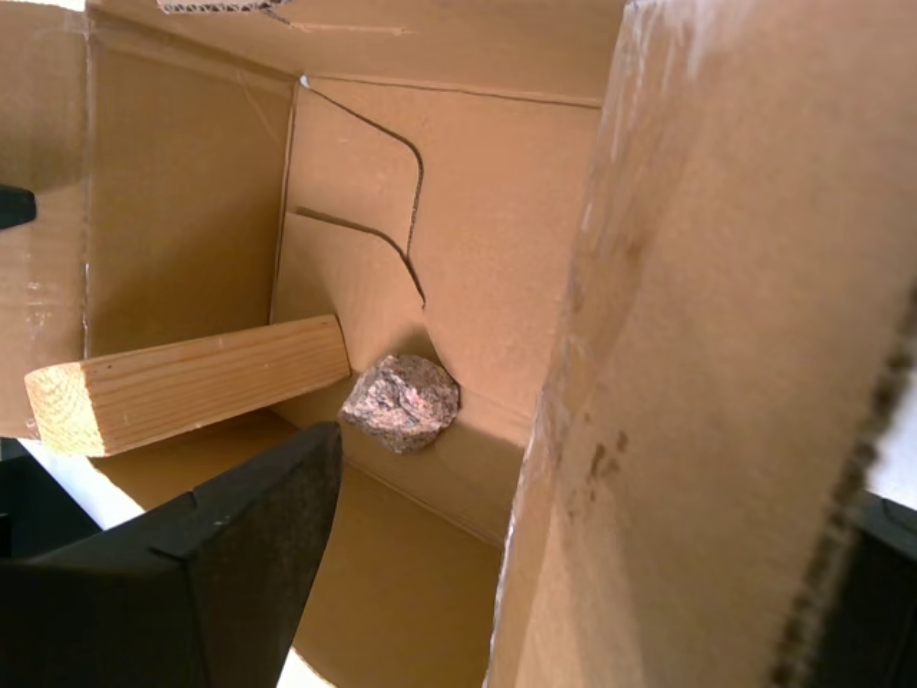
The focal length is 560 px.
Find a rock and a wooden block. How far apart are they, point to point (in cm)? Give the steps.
Rock: at (403, 402), depth ≈ 24.8 cm
Wooden block: at (109, 404), depth ≈ 19.9 cm
Offset in the image plane ≈ 10.1 cm
Depth offset = 24.8 - 19.9 = 4.9 cm
Straight-line distance = sqrt(offset in the image plane^2 + depth offset^2) = sqrt(10.1^2 + 4.9^2) = 11.2 cm
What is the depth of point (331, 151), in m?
0.285
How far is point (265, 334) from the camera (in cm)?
25.5
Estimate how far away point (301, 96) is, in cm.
29.3
